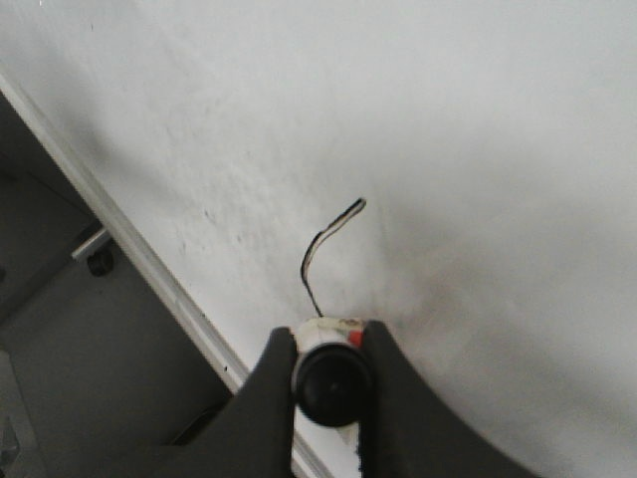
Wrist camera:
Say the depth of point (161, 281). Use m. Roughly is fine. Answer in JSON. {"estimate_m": 0.30}
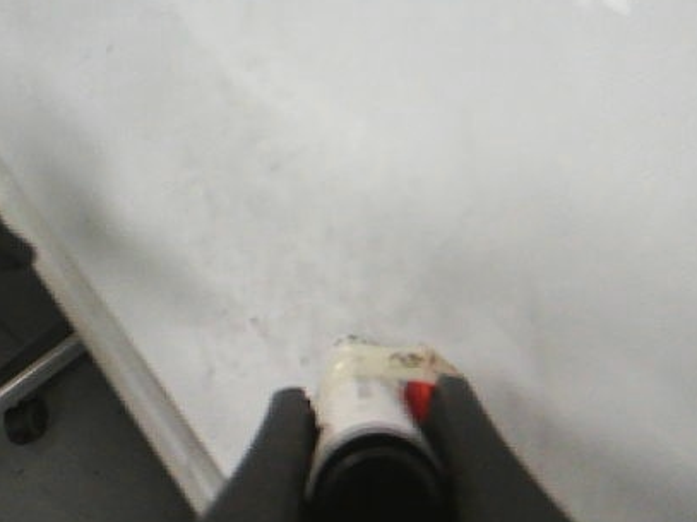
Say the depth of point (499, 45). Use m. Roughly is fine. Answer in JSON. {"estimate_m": 0.21}
